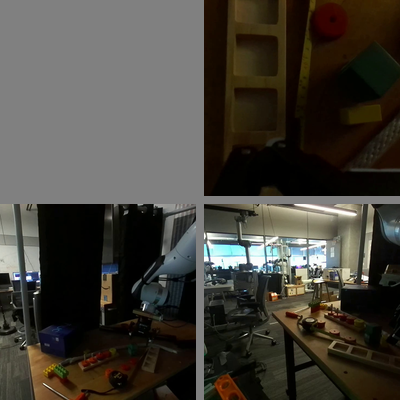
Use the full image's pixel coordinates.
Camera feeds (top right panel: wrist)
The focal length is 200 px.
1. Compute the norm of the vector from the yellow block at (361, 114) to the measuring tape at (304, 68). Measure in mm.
roughly 73 mm
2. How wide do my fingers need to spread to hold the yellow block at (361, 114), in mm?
Probably around 16 mm.
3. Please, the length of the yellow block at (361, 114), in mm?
Maybe 39 mm.
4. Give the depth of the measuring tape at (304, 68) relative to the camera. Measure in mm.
I'd say 202 mm.
